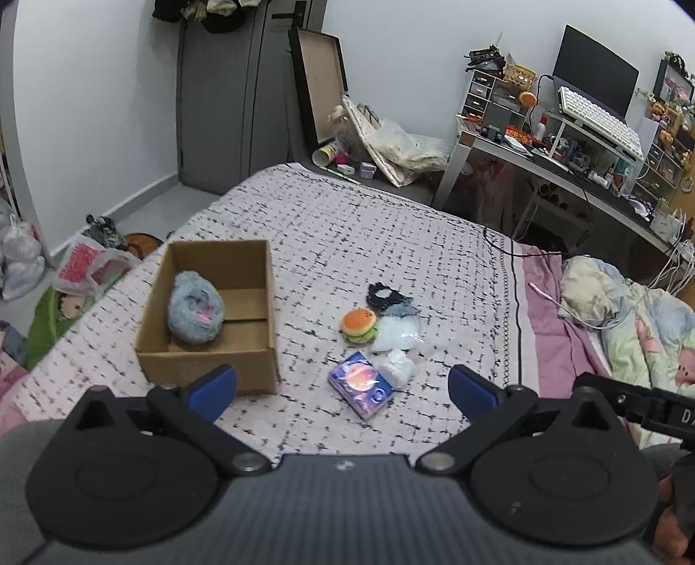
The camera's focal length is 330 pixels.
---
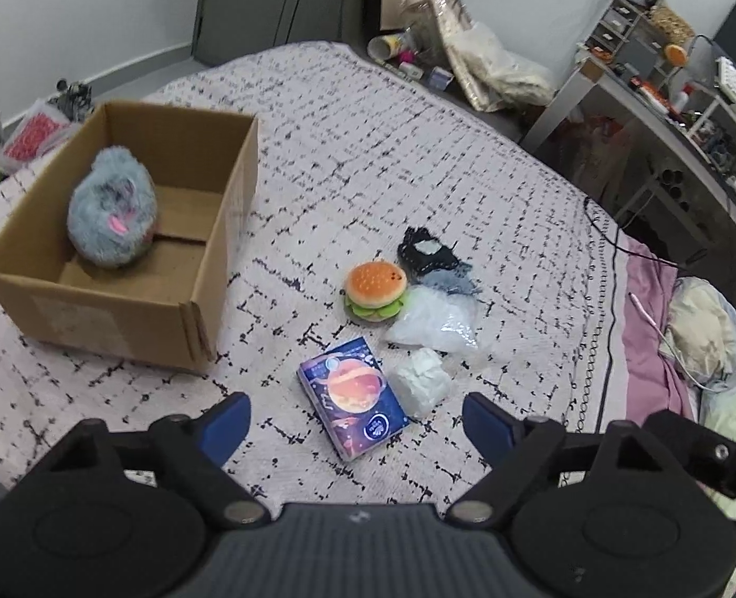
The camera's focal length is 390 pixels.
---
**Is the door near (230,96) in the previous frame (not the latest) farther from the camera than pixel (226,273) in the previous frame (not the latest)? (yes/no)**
yes

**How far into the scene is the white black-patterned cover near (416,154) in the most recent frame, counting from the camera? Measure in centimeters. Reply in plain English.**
51 centimeters from the camera.

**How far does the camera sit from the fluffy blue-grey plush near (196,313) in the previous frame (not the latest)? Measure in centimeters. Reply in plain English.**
It's roughly 40 centimeters from the lens.

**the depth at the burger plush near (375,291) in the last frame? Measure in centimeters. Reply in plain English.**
About 31 centimeters from the camera.

